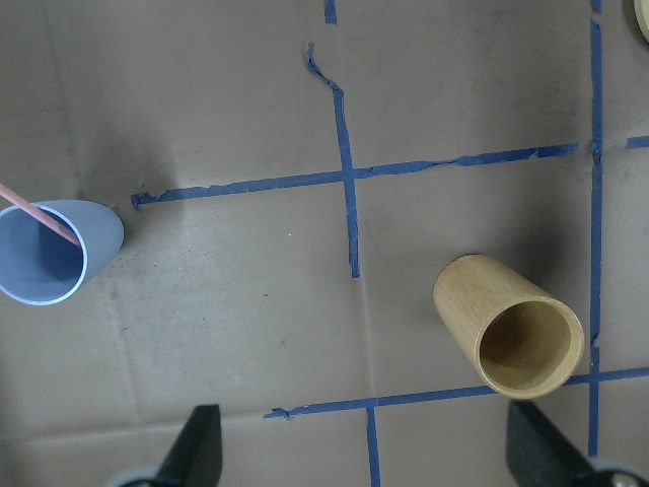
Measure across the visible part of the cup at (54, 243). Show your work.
Real size ≈ 8.5 cm
Opposite edges: (42, 306), (64, 199)
Size in pixels = √((64 − 42)² + (306 − 199)²) = 109 px
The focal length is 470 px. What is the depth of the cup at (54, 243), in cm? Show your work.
Depth = focal length × real size ÷ size in pixels = 470 × 8.5 ÷ 109 = 36.7 cm
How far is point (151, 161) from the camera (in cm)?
43.7
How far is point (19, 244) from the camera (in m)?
0.379
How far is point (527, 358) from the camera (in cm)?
39.1
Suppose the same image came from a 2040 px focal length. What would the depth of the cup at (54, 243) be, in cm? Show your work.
Depth = focal length × real size ÷ size in pixels = 2040 × 8.5 ÷ 109 = 159.1 cm
